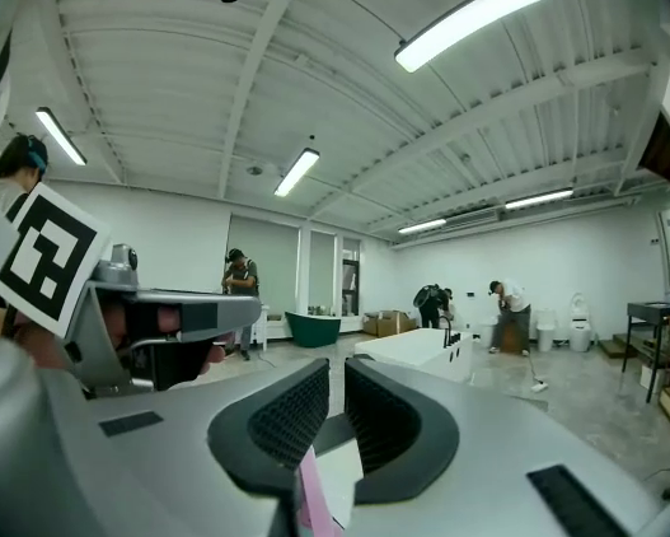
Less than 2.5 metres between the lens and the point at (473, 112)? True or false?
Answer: true
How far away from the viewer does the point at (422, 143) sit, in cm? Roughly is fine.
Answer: 187 centimetres.
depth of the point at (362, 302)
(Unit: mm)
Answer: Around 5078 millimetres.
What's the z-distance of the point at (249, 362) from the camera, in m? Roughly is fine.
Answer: It's about 2.54 metres away.
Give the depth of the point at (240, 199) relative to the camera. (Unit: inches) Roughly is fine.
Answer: Roughly 130 inches from the viewpoint.
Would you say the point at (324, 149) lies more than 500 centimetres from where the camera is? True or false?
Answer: false
